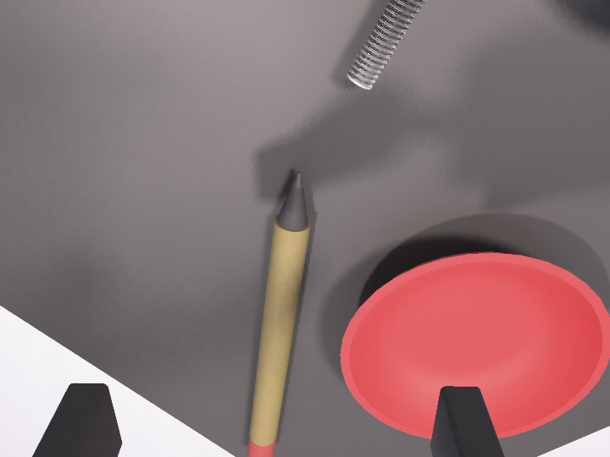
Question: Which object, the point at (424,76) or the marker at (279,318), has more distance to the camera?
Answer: The marker at (279,318) is the more distant one.

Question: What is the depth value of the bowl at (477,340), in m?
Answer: I'd say 0.195 m.

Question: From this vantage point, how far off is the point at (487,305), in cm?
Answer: I'd estimate 18.6 cm.

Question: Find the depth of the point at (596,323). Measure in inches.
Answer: It's about 6.6 in away.

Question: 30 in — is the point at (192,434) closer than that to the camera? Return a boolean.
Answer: false

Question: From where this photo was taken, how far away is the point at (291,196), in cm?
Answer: Estimated at 16.2 cm.

